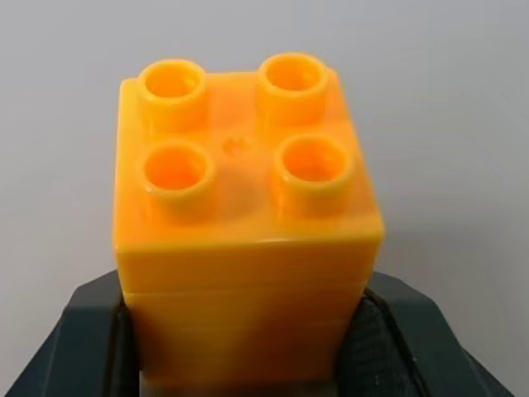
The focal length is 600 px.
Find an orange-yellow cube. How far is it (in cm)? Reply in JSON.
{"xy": [249, 229], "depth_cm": 7.1}
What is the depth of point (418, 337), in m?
0.071
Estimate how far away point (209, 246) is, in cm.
7.0
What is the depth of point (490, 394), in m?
0.063
